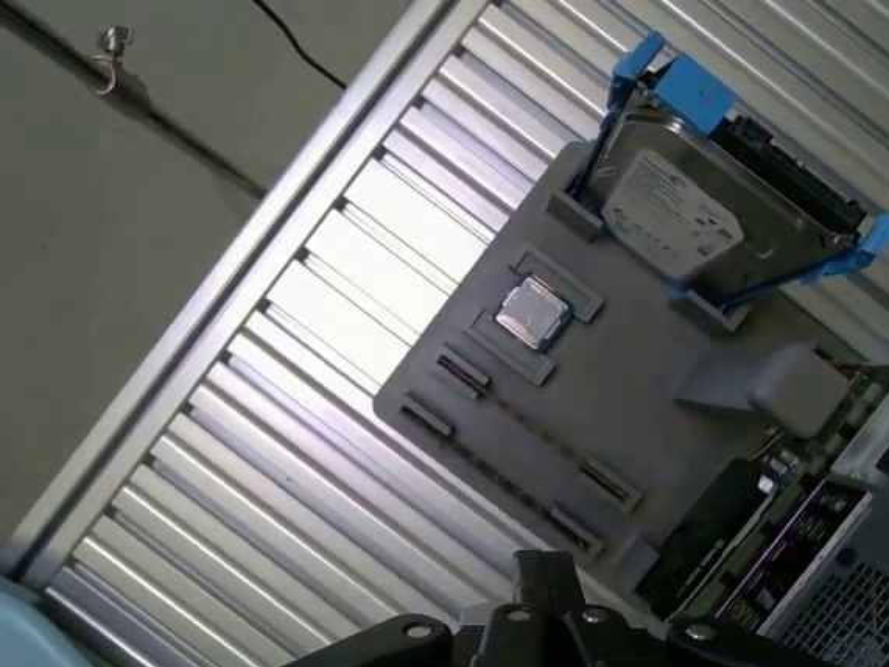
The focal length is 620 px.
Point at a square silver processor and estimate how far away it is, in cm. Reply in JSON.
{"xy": [531, 312], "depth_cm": 36.0}
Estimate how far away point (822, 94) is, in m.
0.378
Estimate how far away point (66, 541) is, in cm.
37.9
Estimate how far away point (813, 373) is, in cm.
23.5
